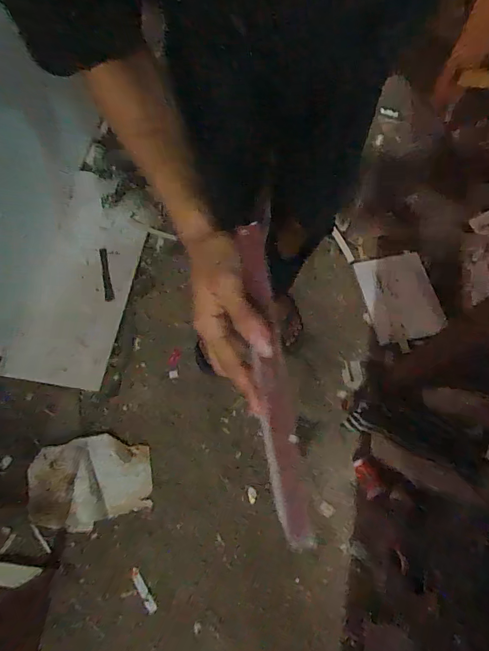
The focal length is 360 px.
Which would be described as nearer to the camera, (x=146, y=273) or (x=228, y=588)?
(x=228, y=588)

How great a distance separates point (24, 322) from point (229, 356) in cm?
73.8

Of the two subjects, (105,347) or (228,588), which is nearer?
(228,588)

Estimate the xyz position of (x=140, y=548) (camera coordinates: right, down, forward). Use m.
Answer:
(-0.245, 0.529, 0.861)

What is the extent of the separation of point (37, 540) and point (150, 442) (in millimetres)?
319

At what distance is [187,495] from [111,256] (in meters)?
0.758

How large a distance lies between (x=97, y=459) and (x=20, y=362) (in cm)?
30.7

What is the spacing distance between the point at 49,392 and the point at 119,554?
0.434 meters

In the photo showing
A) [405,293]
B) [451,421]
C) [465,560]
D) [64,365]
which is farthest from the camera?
[405,293]

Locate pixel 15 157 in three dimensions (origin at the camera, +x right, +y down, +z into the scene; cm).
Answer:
(-51.8, -38.0, 82.3)

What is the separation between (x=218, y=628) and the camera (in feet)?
2.747

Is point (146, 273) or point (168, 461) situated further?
point (146, 273)

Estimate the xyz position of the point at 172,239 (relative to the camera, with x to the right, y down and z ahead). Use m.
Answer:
(-0.248, -0.296, 1.256)

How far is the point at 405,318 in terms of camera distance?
1104 millimetres

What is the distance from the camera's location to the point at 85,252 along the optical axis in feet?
3.958

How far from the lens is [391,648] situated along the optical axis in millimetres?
788

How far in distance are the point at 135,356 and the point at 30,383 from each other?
26.8 cm

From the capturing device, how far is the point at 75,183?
123.9 centimetres

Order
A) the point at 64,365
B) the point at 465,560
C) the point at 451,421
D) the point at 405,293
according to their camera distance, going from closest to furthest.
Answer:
1. the point at 465,560
2. the point at 451,421
3. the point at 64,365
4. the point at 405,293

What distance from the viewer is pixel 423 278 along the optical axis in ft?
3.814

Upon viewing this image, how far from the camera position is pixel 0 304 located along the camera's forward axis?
702mm

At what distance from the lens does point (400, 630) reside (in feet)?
2.616

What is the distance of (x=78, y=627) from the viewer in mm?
760
